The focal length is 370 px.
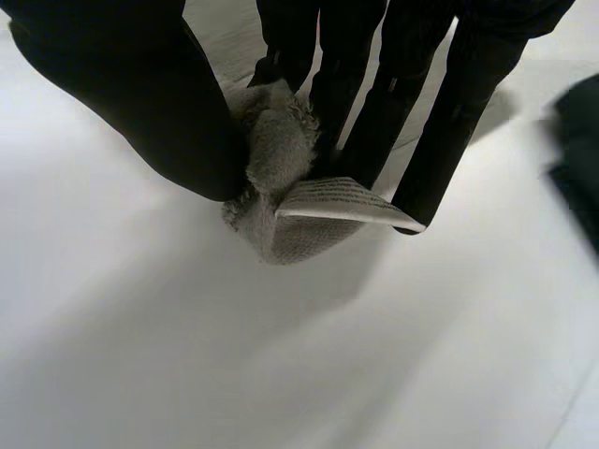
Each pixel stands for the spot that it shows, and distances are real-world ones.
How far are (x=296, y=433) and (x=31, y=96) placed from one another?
21.4 centimetres

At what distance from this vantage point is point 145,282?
0.18 meters

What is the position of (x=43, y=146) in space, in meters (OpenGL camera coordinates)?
(-0.125, 0.037, -0.180)

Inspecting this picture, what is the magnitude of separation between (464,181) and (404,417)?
0.477 ft

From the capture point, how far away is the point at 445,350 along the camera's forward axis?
0.20 metres

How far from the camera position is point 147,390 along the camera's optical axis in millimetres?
169

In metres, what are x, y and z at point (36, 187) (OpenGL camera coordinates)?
(-0.125, 0.016, -0.176)

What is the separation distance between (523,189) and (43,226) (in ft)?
0.94

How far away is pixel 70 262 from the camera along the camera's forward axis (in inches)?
6.80

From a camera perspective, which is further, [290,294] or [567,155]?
[567,155]

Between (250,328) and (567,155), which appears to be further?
(567,155)

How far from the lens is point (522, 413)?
0.21m

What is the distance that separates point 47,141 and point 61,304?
8.0 centimetres

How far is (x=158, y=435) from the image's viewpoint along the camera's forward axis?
16.6 centimetres

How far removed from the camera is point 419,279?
210 millimetres

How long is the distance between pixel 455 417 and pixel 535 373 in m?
0.06

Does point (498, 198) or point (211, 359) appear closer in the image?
point (211, 359)

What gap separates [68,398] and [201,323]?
64 millimetres

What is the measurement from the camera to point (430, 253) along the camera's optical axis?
8.47 inches

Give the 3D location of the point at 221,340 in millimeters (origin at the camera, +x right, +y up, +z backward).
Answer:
(-37, -58, -181)

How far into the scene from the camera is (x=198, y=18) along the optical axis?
0.22 metres
